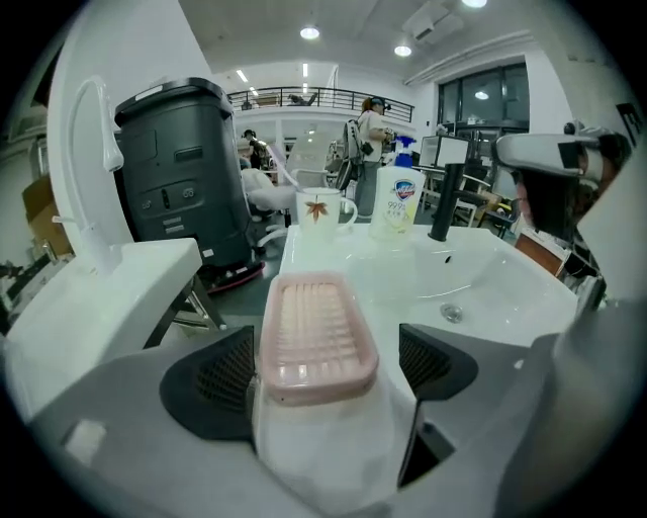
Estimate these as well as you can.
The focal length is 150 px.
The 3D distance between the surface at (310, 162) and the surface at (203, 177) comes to 73 centimeters.
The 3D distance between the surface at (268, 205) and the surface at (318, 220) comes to 72 centimeters.
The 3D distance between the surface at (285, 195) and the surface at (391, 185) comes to 73 centimeters.
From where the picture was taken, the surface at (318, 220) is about 24 centimeters away.
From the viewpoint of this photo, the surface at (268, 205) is 84 centimeters away.
